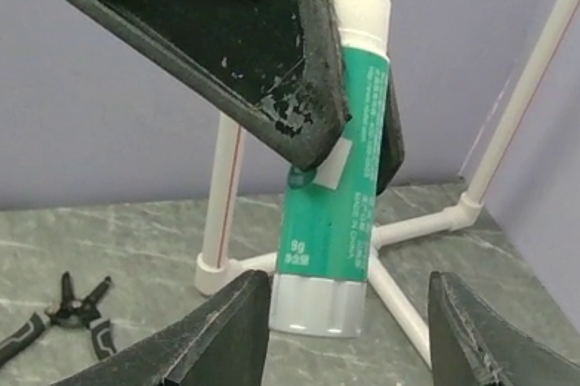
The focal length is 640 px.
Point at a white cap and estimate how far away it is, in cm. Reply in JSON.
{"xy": [317, 305], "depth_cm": 12.8}
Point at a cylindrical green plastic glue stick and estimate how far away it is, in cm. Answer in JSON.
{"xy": [329, 195], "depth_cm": 12.9}
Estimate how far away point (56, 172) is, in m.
0.750
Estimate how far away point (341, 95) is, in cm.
12.6
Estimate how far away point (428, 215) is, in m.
0.924
